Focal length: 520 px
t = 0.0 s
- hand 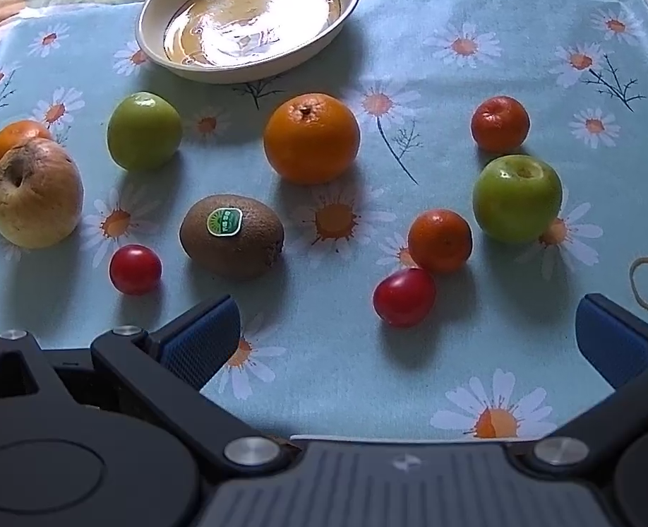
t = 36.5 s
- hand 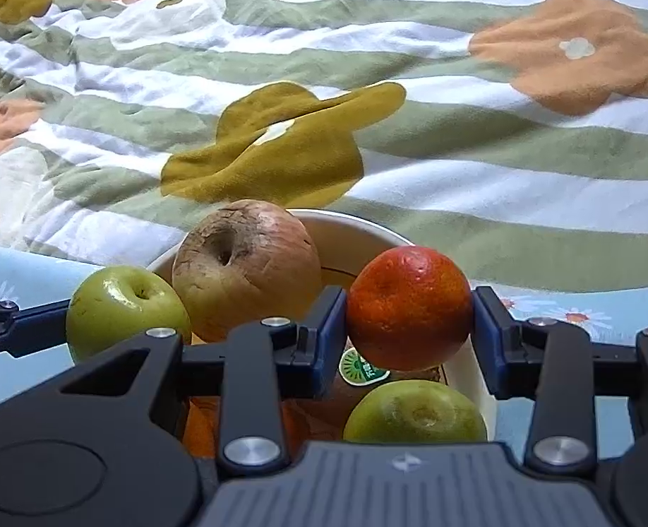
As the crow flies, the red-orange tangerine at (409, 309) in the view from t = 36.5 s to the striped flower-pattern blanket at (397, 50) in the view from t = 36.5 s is 62cm.
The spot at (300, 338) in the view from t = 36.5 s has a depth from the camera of 11cm.
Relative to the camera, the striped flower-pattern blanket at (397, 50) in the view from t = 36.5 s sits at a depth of 66cm.
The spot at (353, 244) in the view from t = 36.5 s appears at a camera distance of 27cm.
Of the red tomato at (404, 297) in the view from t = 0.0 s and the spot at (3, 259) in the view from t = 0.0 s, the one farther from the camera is the spot at (3, 259) in the view from t = 0.0 s.
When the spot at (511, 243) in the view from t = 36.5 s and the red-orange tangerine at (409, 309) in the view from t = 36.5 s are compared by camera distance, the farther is the spot at (511, 243) in the view from t = 36.5 s.
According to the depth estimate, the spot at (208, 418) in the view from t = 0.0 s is 7cm from the camera.
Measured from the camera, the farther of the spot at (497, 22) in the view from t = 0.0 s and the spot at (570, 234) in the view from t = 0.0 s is the spot at (497, 22) in the view from t = 0.0 s.
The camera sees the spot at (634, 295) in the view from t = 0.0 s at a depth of 27cm.
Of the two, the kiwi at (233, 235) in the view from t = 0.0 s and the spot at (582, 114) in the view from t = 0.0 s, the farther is the spot at (582, 114) in the view from t = 0.0 s.
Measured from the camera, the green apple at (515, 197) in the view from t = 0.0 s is 27cm away.
